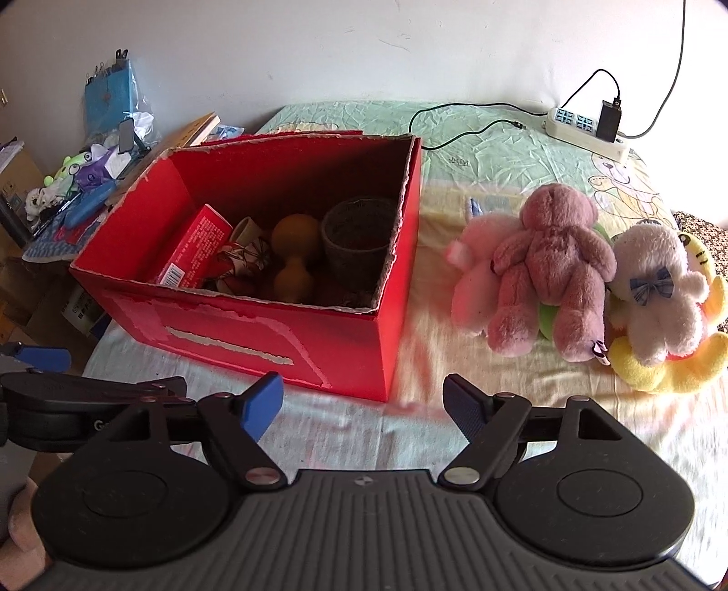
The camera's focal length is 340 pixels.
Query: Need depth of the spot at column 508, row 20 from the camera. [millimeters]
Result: 420 mm
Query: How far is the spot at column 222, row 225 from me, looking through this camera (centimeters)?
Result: 33.7 cm
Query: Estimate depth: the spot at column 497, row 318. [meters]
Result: 0.231 m
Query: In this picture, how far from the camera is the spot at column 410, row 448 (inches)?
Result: 9.3 in
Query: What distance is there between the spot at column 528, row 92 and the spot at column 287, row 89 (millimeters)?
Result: 512 mm
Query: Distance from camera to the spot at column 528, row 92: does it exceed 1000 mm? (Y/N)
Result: N
